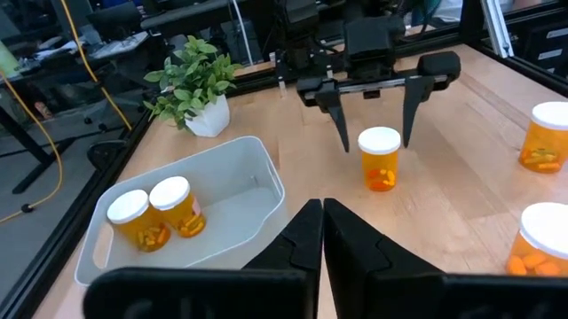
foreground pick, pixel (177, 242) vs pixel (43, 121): Pixel (177, 242)
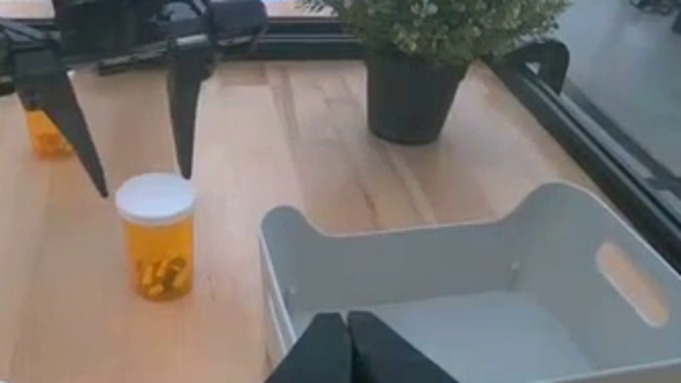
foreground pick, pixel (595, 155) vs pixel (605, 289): Pixel (605, 289)
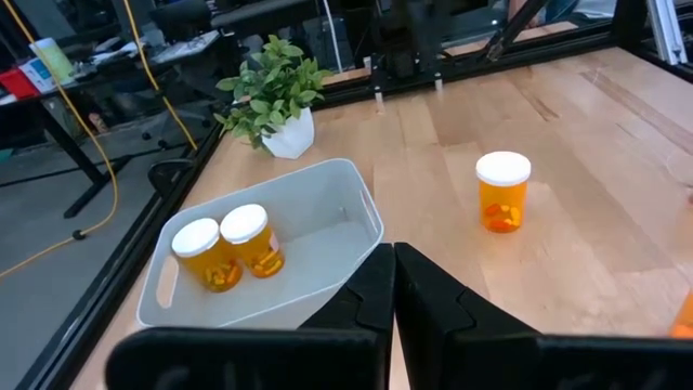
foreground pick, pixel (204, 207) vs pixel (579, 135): Pixel (204, 207)
